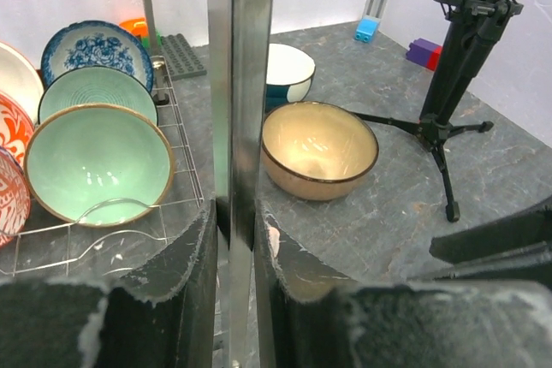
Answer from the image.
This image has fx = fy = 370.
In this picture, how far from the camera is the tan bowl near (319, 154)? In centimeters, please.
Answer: 45.2 cm
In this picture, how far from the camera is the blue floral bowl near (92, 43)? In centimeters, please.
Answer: 43.3 cm
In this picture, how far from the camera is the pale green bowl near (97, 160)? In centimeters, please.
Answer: 34.6 cm
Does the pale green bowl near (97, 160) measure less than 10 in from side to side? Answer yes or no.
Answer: yes
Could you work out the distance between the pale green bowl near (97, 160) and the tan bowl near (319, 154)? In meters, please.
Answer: 0.253 m
